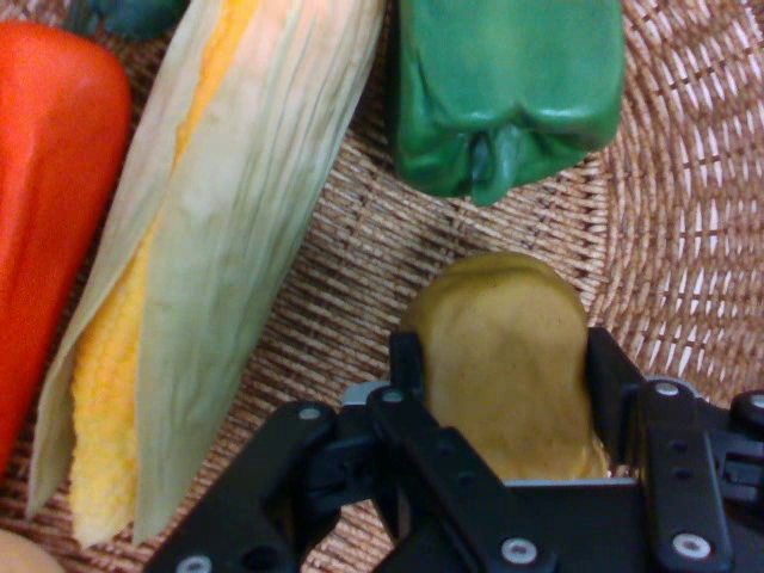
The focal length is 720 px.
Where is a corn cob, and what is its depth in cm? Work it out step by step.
Pixel: (203, 239)
Opposite edges: (105, 222), (277, 291)
Span in the image = sqrt((277 - 105)**2 + (291 - 222)**2) = 185 px
True span ~ 4.8 cm
Distance from the camera = focal length * true span / span in the image = 720 * 4.8 / 185 = 18.7 cm
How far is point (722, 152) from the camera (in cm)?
23.0
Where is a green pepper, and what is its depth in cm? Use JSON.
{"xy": [507, 85], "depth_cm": 18.8}
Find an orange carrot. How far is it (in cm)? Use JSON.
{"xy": [48, 180], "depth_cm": 19.0}
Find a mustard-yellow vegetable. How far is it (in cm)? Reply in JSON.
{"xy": [507, 357], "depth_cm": 18.9}
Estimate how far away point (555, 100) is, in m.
0.188
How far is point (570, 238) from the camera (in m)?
0.252
